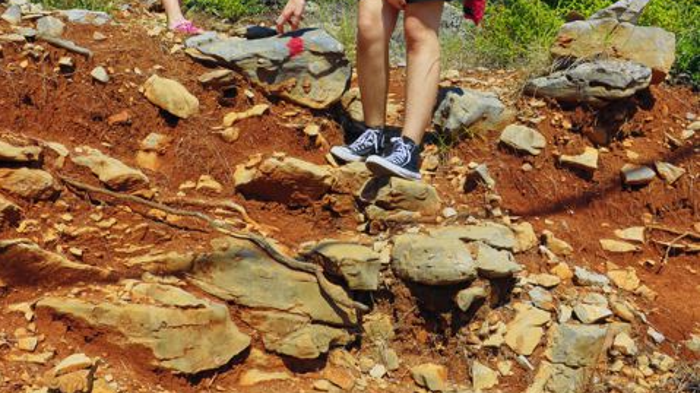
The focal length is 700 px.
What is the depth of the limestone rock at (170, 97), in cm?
341.3
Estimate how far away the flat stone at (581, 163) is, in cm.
362.7
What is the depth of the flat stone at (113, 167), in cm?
295.1
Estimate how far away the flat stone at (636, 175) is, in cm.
357.8
